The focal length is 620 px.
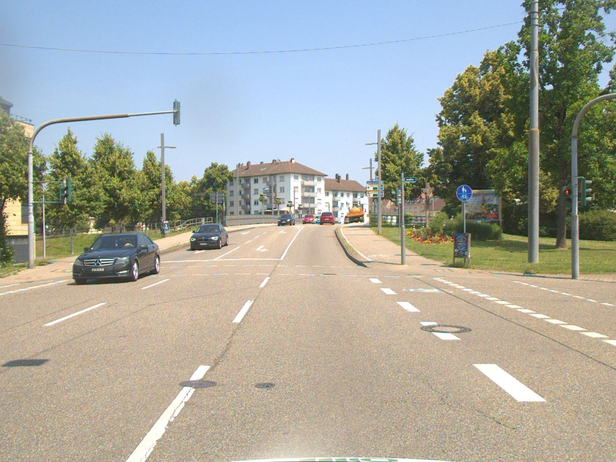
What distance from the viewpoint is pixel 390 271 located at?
892 inches

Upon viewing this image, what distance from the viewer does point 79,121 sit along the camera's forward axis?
24.8 metres

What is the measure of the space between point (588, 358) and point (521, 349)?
2.68ft

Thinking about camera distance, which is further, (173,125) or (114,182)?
(114,182)

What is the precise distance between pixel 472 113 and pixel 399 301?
44515 millimetres

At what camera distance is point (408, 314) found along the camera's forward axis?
11458 mm

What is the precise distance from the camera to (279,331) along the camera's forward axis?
9.55 meters

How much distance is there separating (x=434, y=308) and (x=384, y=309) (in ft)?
3.44

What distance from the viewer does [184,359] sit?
7.55m

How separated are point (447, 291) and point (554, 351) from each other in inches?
314

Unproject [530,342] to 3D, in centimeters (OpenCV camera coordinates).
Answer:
(310, 148, 861)

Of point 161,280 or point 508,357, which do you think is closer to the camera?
point 508,357

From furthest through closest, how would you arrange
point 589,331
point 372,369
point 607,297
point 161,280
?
point 161,280, point 607,297, point 589,331, point 372,369

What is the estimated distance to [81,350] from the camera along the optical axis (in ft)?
26.9

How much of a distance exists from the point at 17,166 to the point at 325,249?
16.9 meters

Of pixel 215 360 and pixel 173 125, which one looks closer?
pixel 215 360

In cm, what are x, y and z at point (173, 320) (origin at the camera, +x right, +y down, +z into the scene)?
(-232, 146, 1073)

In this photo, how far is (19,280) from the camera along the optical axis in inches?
898

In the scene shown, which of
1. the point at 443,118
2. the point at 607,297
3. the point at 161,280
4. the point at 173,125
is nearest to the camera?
the point at 607,297

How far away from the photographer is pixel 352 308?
40.0 feet

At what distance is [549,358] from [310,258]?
22096mm

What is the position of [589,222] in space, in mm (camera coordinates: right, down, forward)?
(25185, -753, 55308)

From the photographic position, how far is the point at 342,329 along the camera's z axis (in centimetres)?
964
